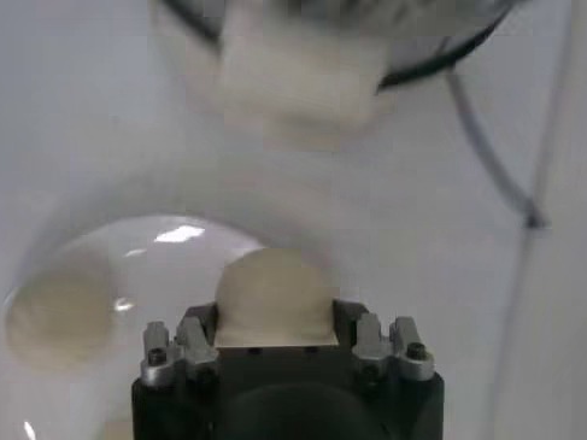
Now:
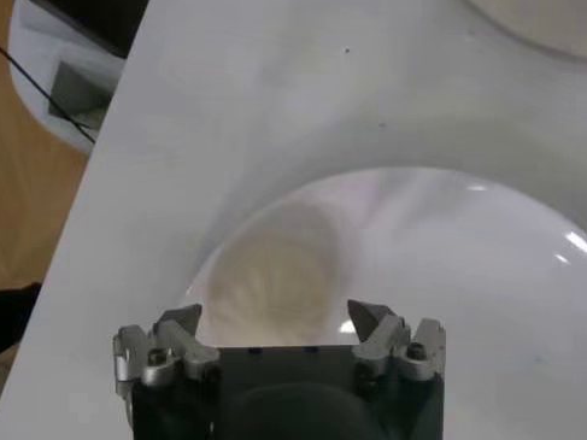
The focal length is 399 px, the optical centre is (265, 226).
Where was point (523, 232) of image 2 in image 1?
[245, 254]
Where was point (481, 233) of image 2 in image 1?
[219, 257]
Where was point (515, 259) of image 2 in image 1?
hidden
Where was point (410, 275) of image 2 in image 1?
[175, 292]
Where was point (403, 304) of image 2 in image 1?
[171, 314]
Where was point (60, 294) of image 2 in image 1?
out of view
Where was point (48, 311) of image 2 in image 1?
out of view
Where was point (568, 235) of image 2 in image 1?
hidden
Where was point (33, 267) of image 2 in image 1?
out of view
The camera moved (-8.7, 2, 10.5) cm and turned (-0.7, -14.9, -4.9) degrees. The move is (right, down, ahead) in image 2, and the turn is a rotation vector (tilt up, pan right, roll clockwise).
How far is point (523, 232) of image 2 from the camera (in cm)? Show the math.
Match in image 1: (245, 254)
Lens distortion: small
With the camera's turn undone = (245, 254) rotated by (0.7, 14.9, 4.9) degrees = (348, 252)
Shift in x = 348 − 523 = -175 px
Pixels from centre = 348 − 265 = 83 px
Depth = (focal length × move right − pixels from centre × move ahead) ÷ shift = (399 × (-8.7) − 83 × 10.5) ÷ (-175) = (-3471.3 − 871.5) ÷ (-175) = -4342.8 ÷ (-175) = 24.8 cm
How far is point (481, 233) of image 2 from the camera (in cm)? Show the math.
Match in image 1: (219, 257)
Lens distortion: small
With the camera's turn undone = (219, 257) rotated by (0.7, 14.9, 4.9) degrees = (321, 253)
Shift in x = 321 − 481 = -160 px
Pixels from centre = 321 − 265 = 56 px
Depth = (focal length × move right − pixels from centre × move ahead) ÷ shift = (399 × (-8.7) − 56 × 10.5) ÷ (-160) = (-3471.3 − 588) ÷ (-160) = -4059.3 ÷ (-160) = 25.4 cm
